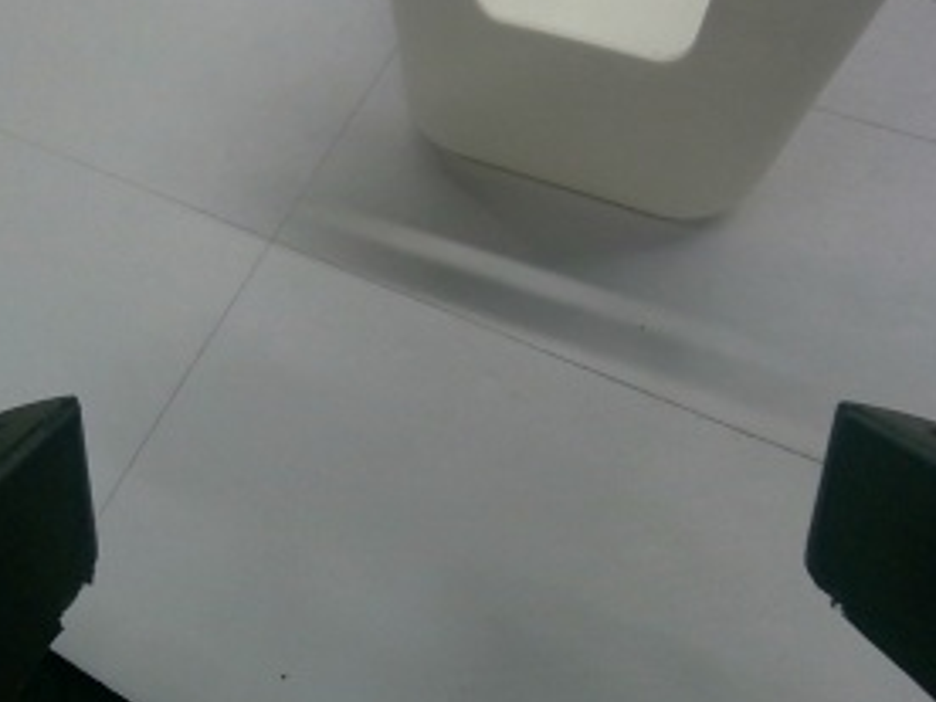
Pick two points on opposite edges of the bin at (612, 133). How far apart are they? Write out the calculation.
True size ≈ 8.5 cm
Edge pixels: (408, 100), (812, 100)
Apparent size = 812 - 408 = 404 px
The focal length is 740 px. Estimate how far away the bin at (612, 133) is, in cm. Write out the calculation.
Depth = focal length * true size / apparent size = 740 * 8.5 / 404 = 15.6 cm
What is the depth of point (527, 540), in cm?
15.9
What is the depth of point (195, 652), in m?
0.16
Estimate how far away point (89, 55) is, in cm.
22.3
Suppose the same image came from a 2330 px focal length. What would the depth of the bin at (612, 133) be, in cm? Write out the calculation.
Depth = focal length * true size / apparent size = 2330 * 8.5 / 404 = 49.0 cm
